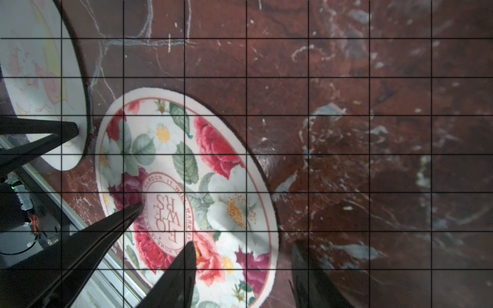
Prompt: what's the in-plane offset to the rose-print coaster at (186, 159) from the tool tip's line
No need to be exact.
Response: Left by 4 centimetres and up by 3 centimetres.

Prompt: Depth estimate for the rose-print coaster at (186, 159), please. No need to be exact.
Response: 11 centimetres.

